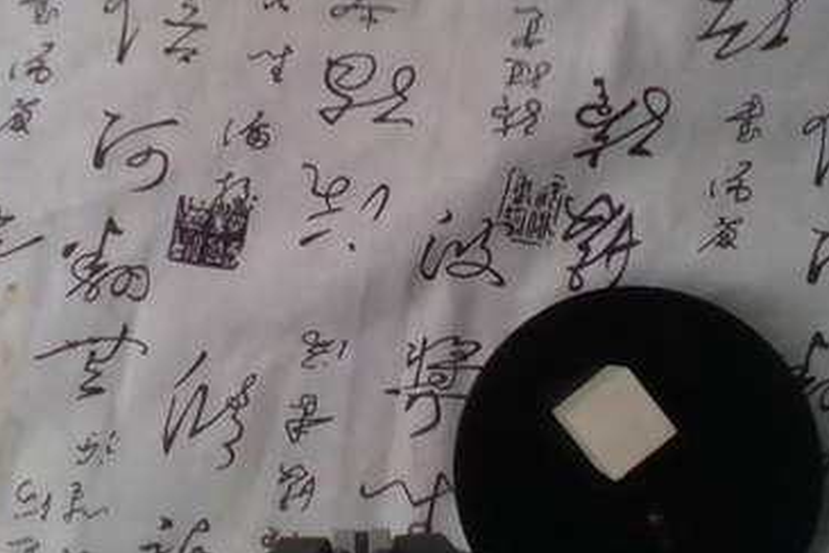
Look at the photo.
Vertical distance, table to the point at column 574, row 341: 15 mm
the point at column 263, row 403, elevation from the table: 0 mm
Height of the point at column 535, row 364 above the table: 17 mm
